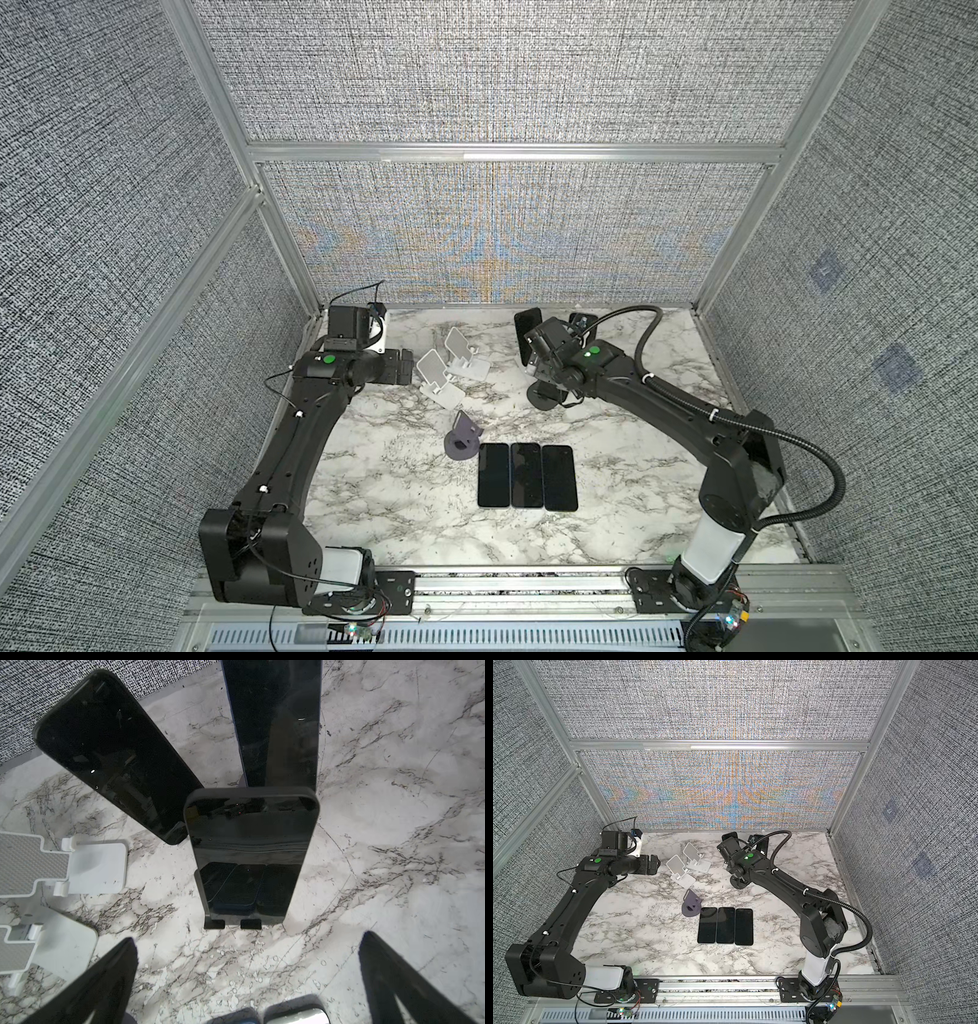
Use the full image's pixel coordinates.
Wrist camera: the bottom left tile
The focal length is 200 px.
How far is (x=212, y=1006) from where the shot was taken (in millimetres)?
247

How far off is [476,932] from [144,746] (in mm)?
373

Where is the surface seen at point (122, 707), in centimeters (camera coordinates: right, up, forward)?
(-9.0, 9.4, 14.5)

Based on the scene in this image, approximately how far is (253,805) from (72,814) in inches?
13.99

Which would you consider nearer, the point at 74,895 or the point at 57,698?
the point at 74,895

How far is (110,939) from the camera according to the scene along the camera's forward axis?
276mm

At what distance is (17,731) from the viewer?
1.140 ft

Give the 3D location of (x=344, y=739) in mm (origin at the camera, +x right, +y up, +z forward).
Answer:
(140, 134, 282)

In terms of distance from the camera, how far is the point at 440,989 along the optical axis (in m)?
0.223

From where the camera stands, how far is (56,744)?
136 millimetres

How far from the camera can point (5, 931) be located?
21.9cm

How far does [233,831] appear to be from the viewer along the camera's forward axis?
114mm

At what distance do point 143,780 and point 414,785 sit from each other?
31.6 centimetres

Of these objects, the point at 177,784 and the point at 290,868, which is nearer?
the point at 290,868

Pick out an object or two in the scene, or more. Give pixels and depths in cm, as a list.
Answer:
- black stand (214, 924): 20.2 cm
- tilted phone (111, 755): 15.7 cm

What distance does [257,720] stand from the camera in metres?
0.167

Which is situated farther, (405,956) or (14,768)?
(14,768)

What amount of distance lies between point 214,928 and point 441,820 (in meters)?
0.288
